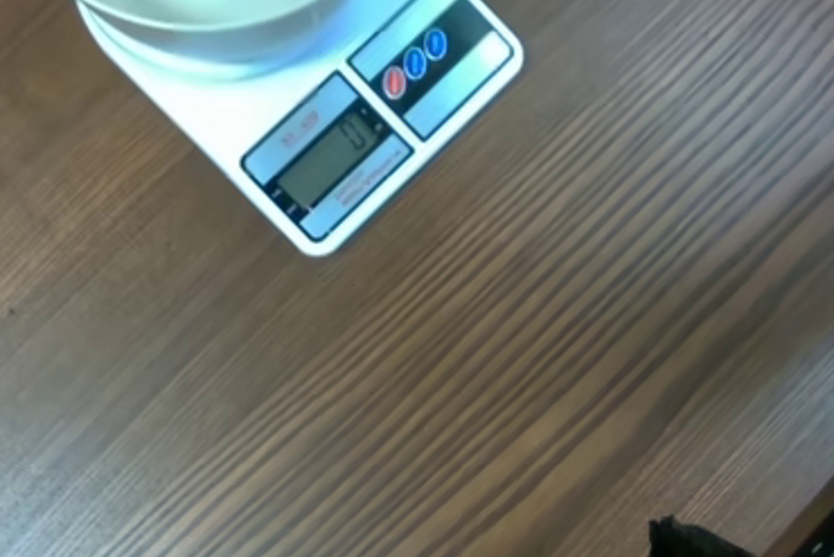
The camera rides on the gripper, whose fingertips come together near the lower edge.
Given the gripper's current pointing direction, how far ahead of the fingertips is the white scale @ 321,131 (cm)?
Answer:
28.0 cm
